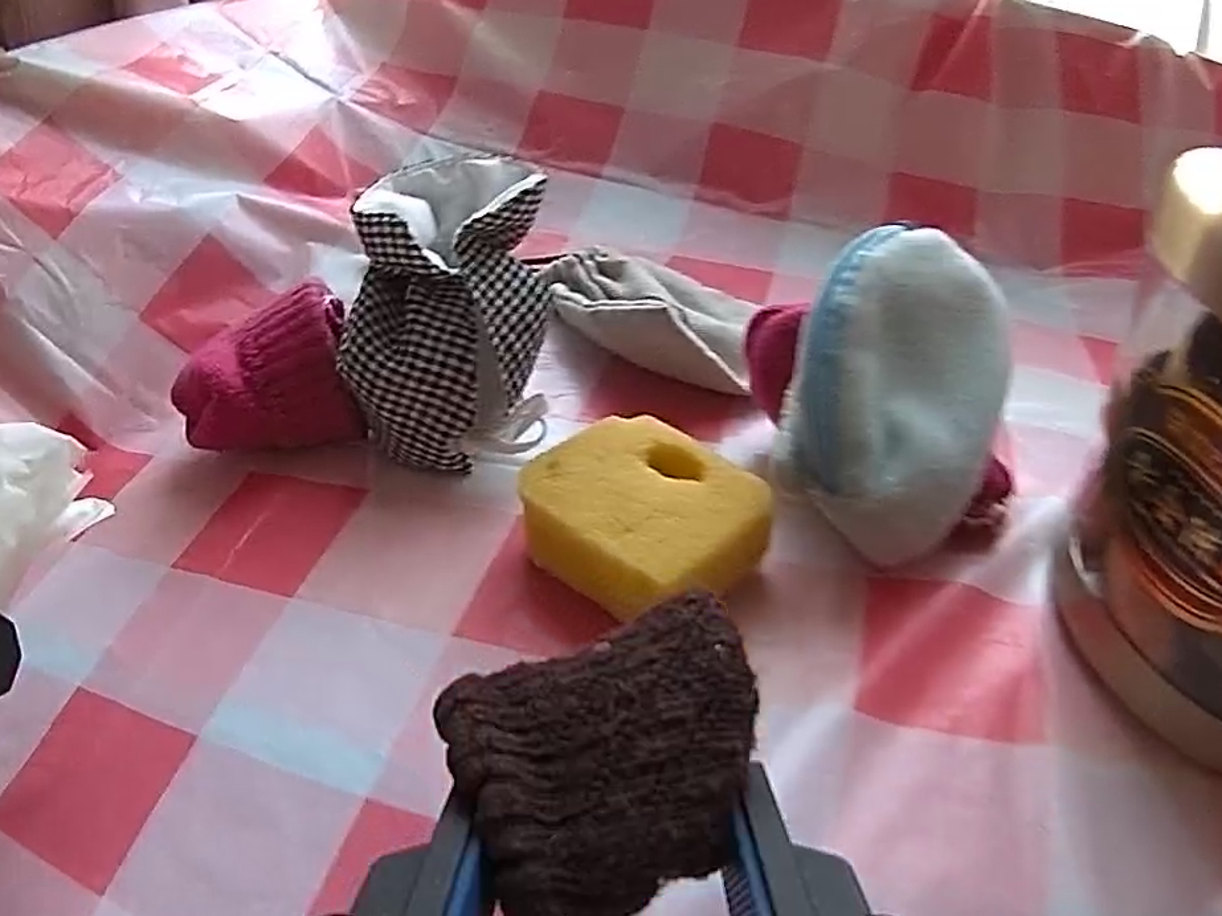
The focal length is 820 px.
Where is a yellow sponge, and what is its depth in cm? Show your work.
Position in the image: (638, 522)
Edge pixels: (533, 460), (748, 582)
Size in pixels = sqrt((748 - 533)^2 + (582 - 460)^2) = 247 px
Physical size ≈ 7.2 cm
Distance = focal length * physical size / size in pixels = 820 * 7.2 / 247 = 23.9 cm
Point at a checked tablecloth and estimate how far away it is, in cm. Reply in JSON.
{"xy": [997, 880], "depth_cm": 16.9}
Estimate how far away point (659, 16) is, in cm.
41.4
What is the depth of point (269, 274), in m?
0.359
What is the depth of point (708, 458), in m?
0.232
